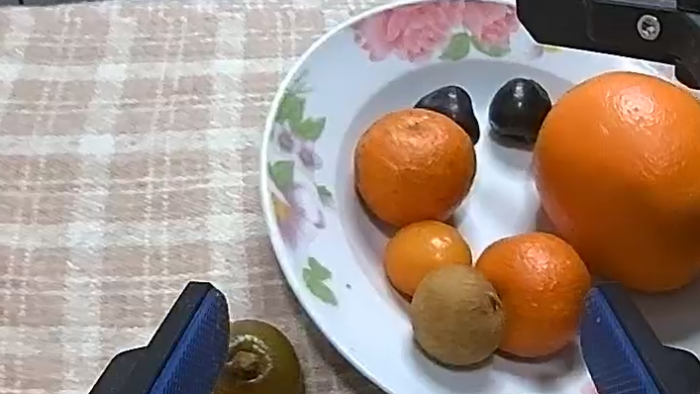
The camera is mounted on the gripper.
The small brown fruit @ (456, 315) narrower than 60 millimetres?
yes

For the flowered white plate @ (308, 226) to end up at the checked cloth @ (69, 118), does it shift right or left?
left

To get the checked cloth @ (69, 118) onto the greenish-brown fruit @ (253, 379), is the required image direction down or up?
down

Moving the checked cloth @ (69, 118) toward the flowered white plate @ (308, 226): up or down, as seen in the picture?
down

